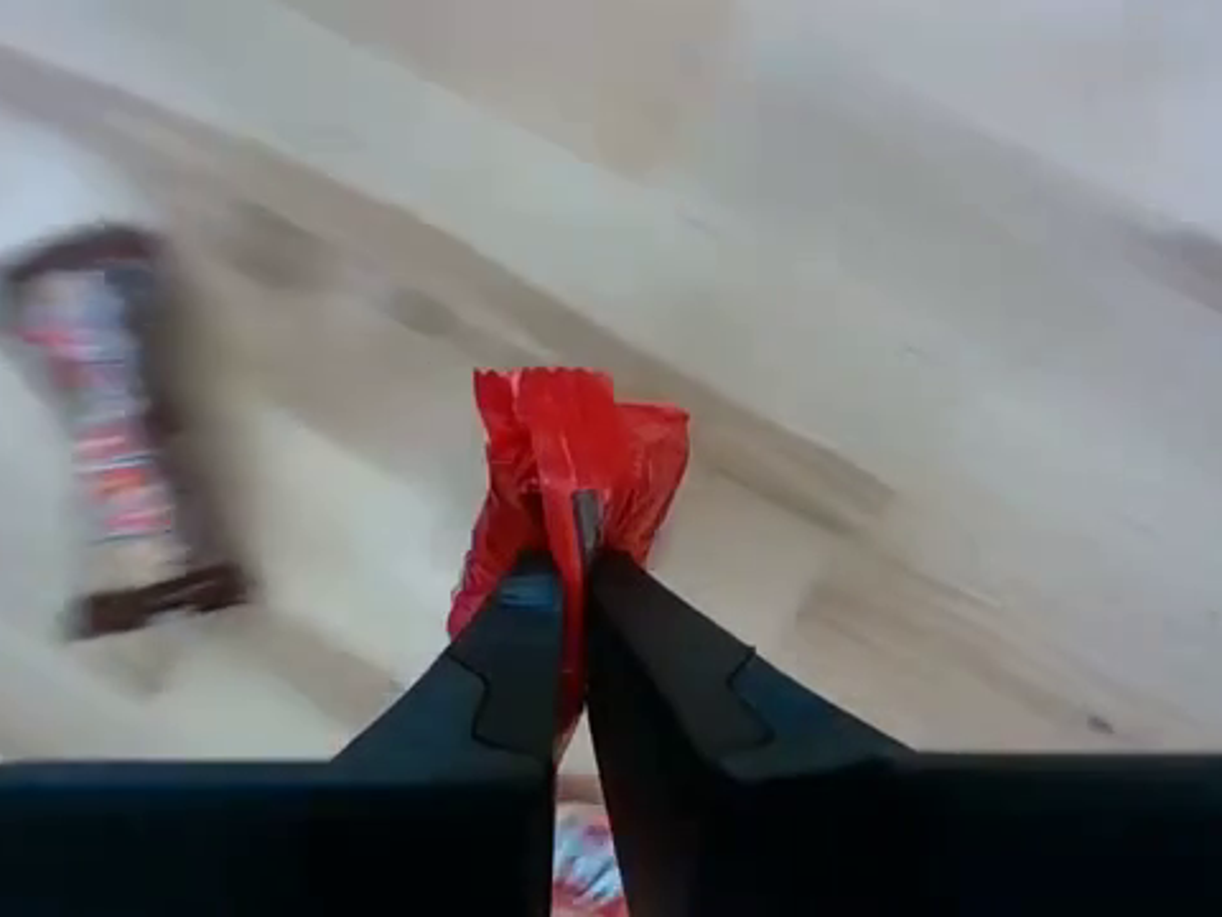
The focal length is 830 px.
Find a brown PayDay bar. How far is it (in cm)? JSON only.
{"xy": [85, 291], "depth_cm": 19.1}
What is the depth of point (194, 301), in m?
0.211
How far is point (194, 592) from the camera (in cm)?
19.8
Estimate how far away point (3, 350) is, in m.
0.224
